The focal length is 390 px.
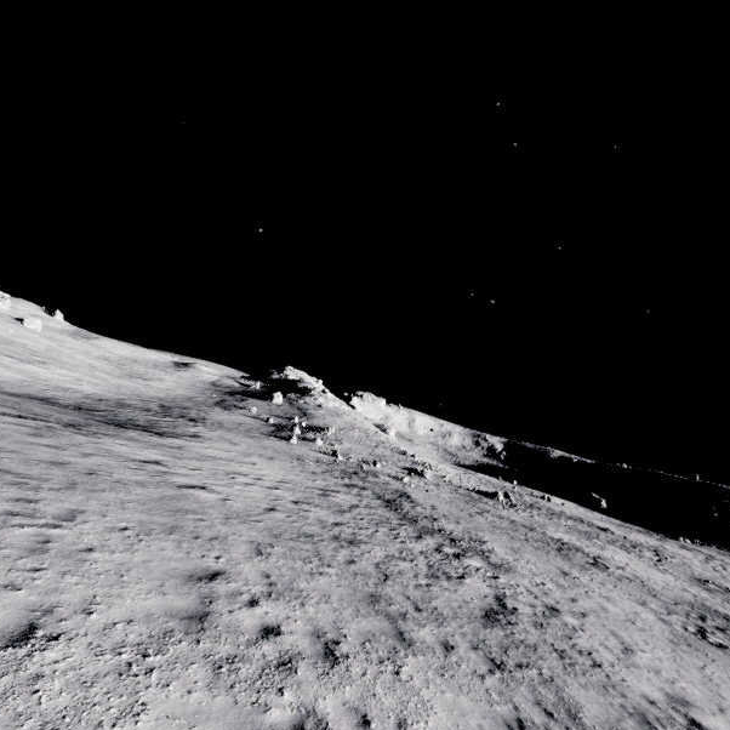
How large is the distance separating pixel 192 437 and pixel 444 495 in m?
27.5

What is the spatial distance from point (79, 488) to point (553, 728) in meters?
11.3

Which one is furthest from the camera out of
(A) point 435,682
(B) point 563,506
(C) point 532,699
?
(B) point 563,506

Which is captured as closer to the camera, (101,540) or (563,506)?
(101,540)

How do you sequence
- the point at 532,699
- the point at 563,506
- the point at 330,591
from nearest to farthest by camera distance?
the point at 532,699, the point at 330,591, the point at 563,506

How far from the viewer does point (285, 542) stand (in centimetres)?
1127

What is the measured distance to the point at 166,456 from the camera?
60.8ft

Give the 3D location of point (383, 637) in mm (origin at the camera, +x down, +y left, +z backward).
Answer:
(5345, -359, -7530)

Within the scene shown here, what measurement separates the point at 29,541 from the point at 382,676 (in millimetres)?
6136

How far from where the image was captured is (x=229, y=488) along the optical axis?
16071 millimetres

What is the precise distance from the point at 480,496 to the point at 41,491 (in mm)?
54136

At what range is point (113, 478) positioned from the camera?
11806 millimetres

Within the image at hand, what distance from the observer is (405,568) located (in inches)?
514

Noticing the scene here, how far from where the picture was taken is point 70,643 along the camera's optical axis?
4.37m

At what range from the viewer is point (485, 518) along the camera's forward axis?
34.7 metres

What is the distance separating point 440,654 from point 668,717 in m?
5.44

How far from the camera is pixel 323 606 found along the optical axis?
791 centimetres

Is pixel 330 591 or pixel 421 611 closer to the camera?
pixel 330 591

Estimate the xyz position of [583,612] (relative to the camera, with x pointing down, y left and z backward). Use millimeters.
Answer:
(9533, -8335, -14843)

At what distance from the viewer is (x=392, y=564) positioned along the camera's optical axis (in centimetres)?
1296

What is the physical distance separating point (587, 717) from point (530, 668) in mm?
1362

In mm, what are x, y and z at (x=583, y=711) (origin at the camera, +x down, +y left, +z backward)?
(6644, -4170, -7411)

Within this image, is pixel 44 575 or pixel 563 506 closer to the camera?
pixel 44 575
